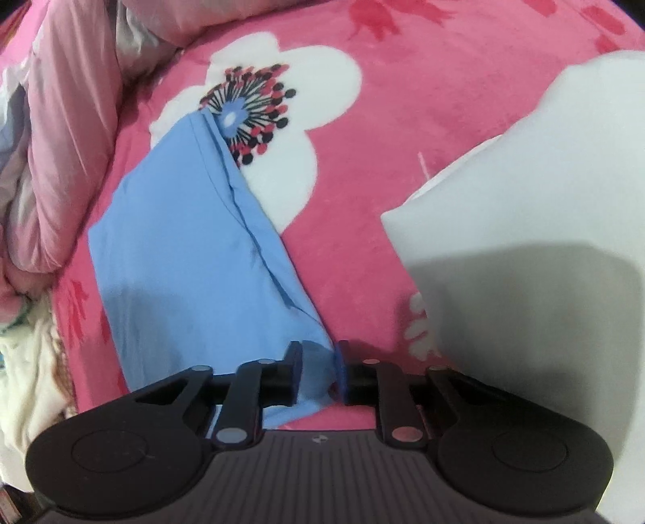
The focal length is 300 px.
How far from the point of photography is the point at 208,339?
216 millimetres

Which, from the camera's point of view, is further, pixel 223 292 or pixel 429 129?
pixel 223 292

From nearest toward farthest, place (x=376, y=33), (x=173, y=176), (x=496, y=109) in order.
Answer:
(x=496, y=109) → (x=376, y=33) → (x=173, y=176)

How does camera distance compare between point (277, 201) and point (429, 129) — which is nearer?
point (429, 129)

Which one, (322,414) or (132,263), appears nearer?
(322,414)

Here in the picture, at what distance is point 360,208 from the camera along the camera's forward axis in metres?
0.181

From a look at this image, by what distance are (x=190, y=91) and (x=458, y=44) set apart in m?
0.278

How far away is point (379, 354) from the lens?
0.542 ft

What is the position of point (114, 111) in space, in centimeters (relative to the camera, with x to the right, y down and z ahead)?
(-27.5, -22.3, 28.8)

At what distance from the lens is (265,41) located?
0.232m

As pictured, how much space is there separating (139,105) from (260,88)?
0.224 metres

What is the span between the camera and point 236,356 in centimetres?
20.3

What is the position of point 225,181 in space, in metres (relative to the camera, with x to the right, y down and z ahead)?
(-0.073, -0.074, 0.218)

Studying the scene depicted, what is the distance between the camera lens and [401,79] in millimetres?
175

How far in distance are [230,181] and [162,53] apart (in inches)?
10.23

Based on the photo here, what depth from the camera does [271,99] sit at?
0.220m

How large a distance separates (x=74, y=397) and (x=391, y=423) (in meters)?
0.555

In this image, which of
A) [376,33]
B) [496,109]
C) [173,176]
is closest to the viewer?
[496,109]

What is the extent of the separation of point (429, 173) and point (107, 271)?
0.342m

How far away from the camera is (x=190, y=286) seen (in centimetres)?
22.6

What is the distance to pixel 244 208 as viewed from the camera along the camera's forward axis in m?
0.214

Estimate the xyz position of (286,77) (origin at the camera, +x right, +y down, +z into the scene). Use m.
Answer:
(-0.029, -0.171, 0.217)

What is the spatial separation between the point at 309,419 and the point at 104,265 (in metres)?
0.295
